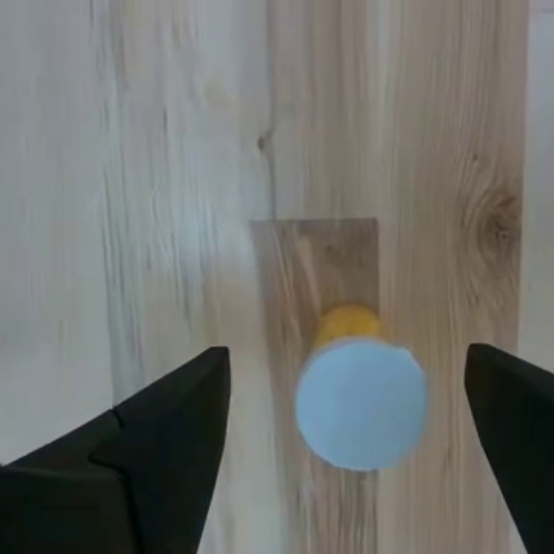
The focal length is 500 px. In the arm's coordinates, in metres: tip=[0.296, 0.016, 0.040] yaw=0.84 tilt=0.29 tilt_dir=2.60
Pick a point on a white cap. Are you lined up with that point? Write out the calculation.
White cap: pixel (362, 403)
Where the gripper would land: (348, 368)
Offset right in the picture ≈ 0.003 m
Offset up in the picture ≈ -0.004 m
Picture right, in the arm's axes = (cos(yaw), sin(yaw)) = (cos(0.84), sin(0.84)) = (0.667, 0.745)
Picture up, in the arm's axes = (-sin(yaw), cos(yaw)) = (-0.745, 0.667)
Move = offset right * picture right + offset up * picture up = 0.003 * (0.667, 0.745) + (-0.004) * (-0.745, 0.667) = (0.005, 0.000) m
Target = tip + move = (0.296, 0.016) + (0.005, 0.000) = (0.301, 0.016) m
Distance to move = sqrt(0.005^2 + 0.000^2) = 0.005 m
Lined up (within 0.02 m)? 0.005 < 0.02, so yes
